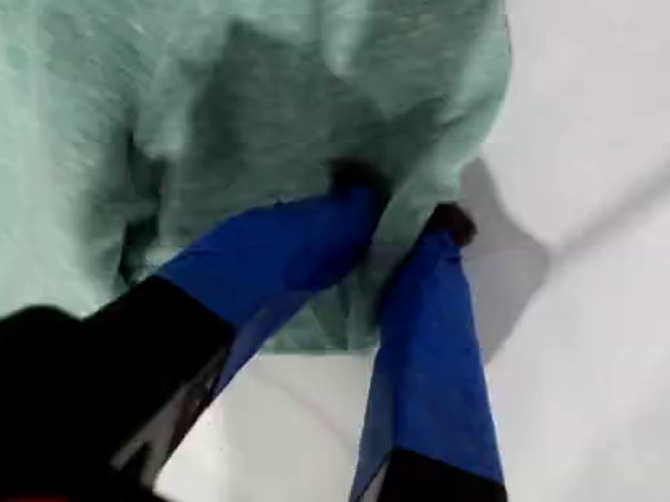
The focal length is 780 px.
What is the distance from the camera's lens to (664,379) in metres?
0.186

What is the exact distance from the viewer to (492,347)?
0.642 ft

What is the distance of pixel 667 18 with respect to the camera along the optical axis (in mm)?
155

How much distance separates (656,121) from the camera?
0.163 metres

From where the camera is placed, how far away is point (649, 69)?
0.160 m

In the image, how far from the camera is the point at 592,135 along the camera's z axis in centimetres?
16.8

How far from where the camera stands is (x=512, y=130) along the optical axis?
0.173m

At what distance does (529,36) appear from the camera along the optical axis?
0.164m
